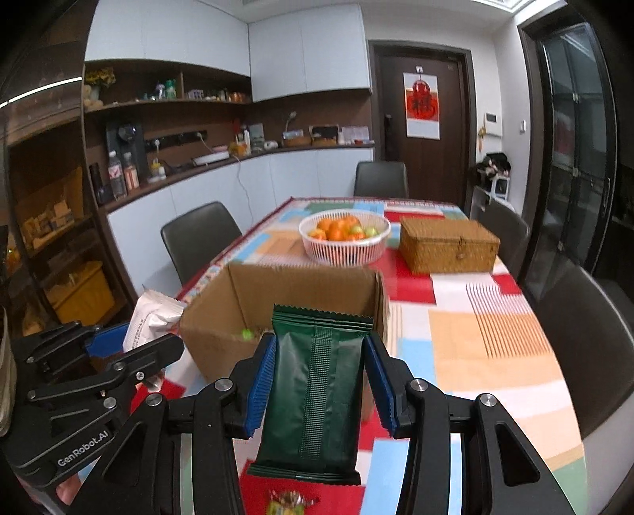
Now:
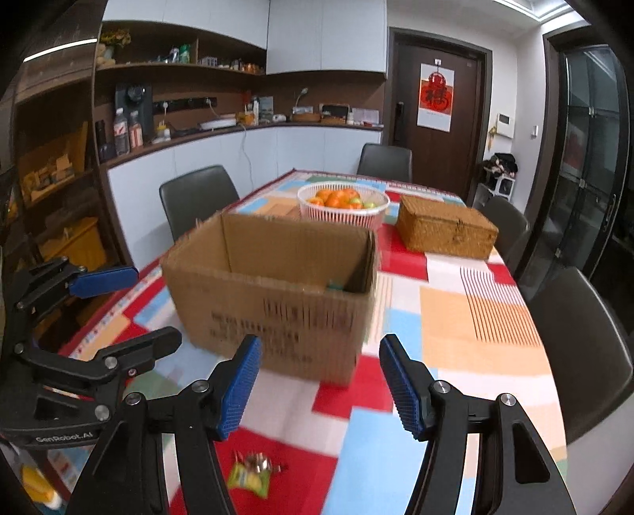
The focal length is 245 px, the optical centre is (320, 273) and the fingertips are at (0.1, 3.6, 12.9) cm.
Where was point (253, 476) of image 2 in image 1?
[288, 511]
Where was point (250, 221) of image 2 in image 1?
[258, 271]
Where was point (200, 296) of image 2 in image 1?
[219, 356]
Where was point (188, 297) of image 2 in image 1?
[208, 358]
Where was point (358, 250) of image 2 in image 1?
[366, 290]
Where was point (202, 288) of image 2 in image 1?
[220, 348]
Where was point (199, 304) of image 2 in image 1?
[220, 362]
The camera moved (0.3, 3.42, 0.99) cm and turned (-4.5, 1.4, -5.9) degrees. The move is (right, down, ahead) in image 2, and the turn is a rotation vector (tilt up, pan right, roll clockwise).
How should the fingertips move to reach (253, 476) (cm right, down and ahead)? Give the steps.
Same point in image 1: (288, 511)
Lens distortion: too large to triangulate
Depth by eye ~ 17.0 cm
Right of the camera ~ -6.6 cm
Down from the camera ~ 19.9 cm
Offset = (right, down, depth) - fingertips = (-6.6, 19.9, 17.0) - (0.1, 3.6, 12.9) = (-6.7, 16.3, 4.1) cm
Between the fingers? no
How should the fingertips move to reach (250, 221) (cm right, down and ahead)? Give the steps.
Same point in image 1: (258, 271)
Lens distortion: too large to triangulate
Depth by eye ~ 33.3 cm
Right of the camera ~ -9.9 cm
Down from the camera ~ -7.4 cm
Offset = (right, down, depth) - fingertips = (-9.9, -7.4, 33.3) - (0.1, 3.6, 12.9) = (-10.0, -11.0, 20.4) cm
Between the fingers? no
